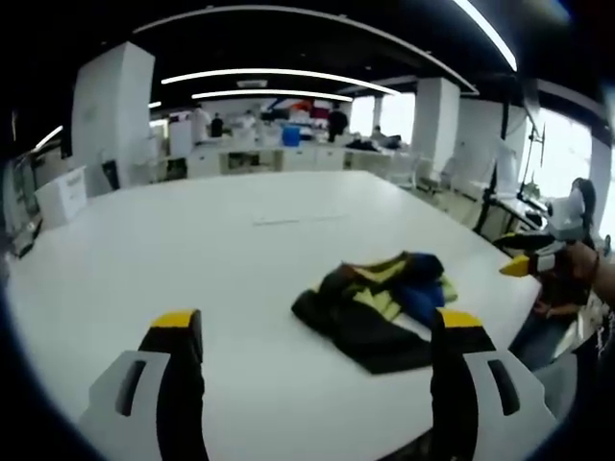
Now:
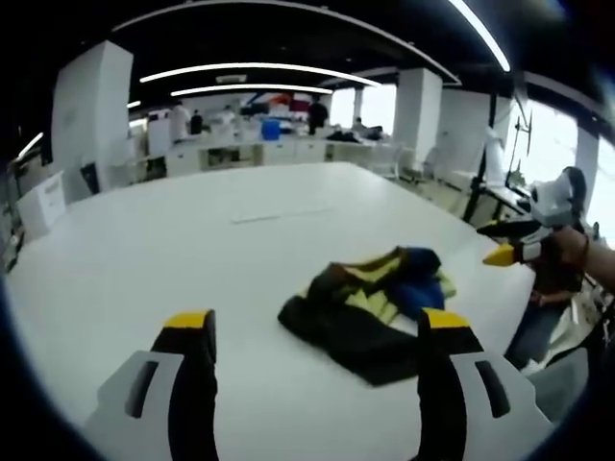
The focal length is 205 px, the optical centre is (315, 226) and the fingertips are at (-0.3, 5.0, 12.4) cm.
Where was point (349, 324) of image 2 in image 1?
[355, 318]
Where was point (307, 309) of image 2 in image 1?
[319, 303]
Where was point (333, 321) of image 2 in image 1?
[341, 315]
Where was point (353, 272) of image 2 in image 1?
[361, 272]
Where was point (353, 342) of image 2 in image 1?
[357, 333]
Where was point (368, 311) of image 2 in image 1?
[373, 308]
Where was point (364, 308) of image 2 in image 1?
[370, 305]
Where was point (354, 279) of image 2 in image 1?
[362, 279]
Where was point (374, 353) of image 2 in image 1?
[372, 346]
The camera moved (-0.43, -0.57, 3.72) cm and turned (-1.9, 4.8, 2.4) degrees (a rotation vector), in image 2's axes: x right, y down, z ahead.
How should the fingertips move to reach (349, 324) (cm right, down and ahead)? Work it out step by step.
Match in image 1: (355, 318)
Lens distortion: small
Corrected for the turn = (355, 318) rotated by (1.9, -4.8, -2.4) degrees = (341, 307)
Parallax in y = 307 - 324 = -17 px
Pixels from centre = 307 - 226 = 81 px
Depth = (focal length * move down - pixels from centre * move ahead) / parallax = (205 * (-0.57) - 81 * 3.72) / (-17) = (-116.85 - 301.32) / (-17) = -418.17 / (-17) = 24.6 cm
Right of the camera ~ 4.5 cm
Down from the camera ~ 12.9 cm
From the fingertips = (right, down, depth) - fingertips = (4.5, 12.9, 24.6) - (-0.3, 5.0, 12.4) = (4.8, 7.9, 12.2) cm
Between the fingers? no
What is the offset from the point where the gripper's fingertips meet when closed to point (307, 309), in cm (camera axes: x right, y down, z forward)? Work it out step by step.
Match in image 1: (319, 303)
Lens distortion: too large to triangulate
Depth by eye ~ 25.6 cm
Right of the camera ~ -1.1 cm
Down from the camera ~ 11.0 cm
From the fingertips = (right, down, depth) - fingertips = (-1.1, 11.0, 25.6) - (-0.3, 5.0, 12.4) = (-0.8, 6.0, 13.2) cm
Between the fingers? no
